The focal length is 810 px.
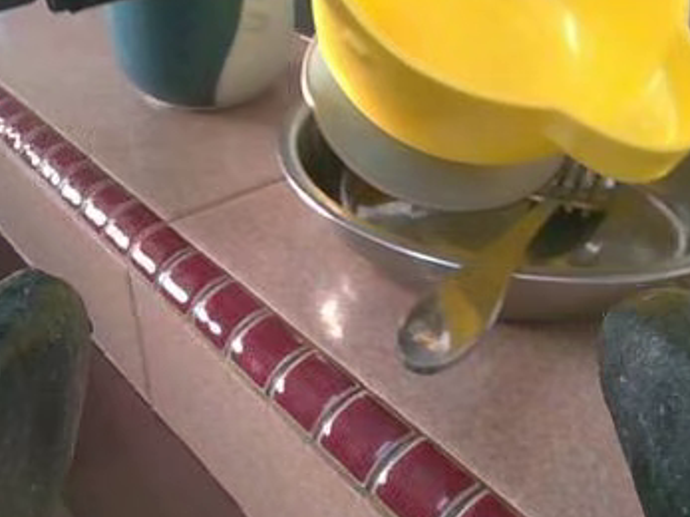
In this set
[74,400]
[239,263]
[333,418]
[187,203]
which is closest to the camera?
[74,400]

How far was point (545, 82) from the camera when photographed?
0.829 ft

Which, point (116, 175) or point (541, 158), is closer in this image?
point (541, 158)

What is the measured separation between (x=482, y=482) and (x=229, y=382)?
3.00 inches

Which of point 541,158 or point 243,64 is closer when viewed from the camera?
point 541,158

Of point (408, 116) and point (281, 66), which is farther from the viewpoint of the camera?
point (281, 66)

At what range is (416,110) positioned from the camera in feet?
0.710

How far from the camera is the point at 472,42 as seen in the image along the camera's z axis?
10.19 inches

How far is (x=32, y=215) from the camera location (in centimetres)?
32.5

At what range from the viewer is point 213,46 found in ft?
1.011

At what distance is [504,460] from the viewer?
179 millimetres

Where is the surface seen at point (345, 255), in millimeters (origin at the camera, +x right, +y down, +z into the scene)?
(0, -1, 245)

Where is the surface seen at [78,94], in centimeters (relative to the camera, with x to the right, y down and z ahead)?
(-12.0, -7.4, 35.4)

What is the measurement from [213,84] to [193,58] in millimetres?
13

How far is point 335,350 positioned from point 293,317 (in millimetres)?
18

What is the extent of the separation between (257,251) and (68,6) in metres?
0.090

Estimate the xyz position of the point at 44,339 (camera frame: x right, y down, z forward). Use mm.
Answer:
(-32, 9, 83)

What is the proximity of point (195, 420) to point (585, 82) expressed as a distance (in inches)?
6.33

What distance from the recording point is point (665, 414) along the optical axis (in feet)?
0.278

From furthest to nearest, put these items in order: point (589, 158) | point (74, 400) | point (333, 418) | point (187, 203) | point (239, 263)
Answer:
point (187, 203)
point (239, 263)
point (589, 158)
point (333, 418)
point (74, 400)

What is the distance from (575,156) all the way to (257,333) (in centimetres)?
9.7

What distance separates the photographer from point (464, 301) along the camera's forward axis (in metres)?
0.158

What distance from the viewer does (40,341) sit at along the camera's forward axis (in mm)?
82
